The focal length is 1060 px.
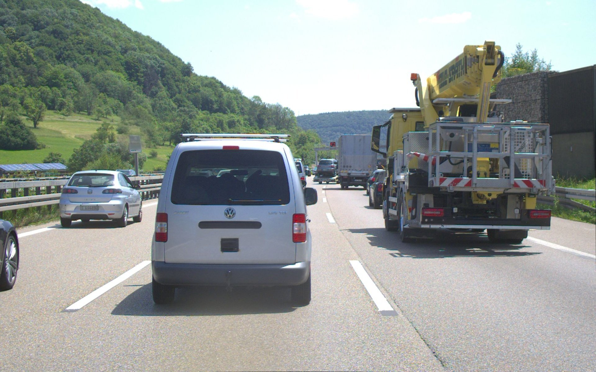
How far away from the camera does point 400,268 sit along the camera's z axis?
52.8 feet

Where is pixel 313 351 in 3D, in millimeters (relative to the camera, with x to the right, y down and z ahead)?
(150, 1411, 8942)

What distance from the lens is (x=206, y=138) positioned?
11753 mm

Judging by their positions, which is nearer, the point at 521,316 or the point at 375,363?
the point at 375,363

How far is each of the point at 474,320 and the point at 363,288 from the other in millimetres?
3094

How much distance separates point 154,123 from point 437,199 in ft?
113

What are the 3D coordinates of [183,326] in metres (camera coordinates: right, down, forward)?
(-1.08, 1.38, 10.18)

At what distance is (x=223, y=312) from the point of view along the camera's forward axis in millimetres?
11153

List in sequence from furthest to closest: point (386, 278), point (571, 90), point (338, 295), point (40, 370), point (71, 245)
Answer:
1. point (571, 90)
2. point (71, 245)
3. point (386, 278)
4. point (338, 295)
5. point (40, 370)

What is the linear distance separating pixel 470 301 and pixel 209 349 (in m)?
4.11

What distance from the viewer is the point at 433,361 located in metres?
8.34

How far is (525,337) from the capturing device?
9.67 meters

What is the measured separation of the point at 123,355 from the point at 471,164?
13159mm

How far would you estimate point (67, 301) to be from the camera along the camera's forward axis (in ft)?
39.3

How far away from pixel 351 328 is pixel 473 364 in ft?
6.64

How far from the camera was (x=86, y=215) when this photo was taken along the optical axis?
25920 millimetres

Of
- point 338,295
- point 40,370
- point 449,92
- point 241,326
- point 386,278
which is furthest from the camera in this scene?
point 449,92

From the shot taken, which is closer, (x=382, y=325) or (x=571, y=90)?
(x=382, y=325)

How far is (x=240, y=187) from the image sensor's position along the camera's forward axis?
11.6m

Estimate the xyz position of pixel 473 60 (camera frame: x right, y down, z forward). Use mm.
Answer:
(3181, -2156, 19009)

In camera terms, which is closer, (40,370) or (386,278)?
(40,370)

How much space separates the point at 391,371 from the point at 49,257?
1086 centimetres

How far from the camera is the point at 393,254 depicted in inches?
737
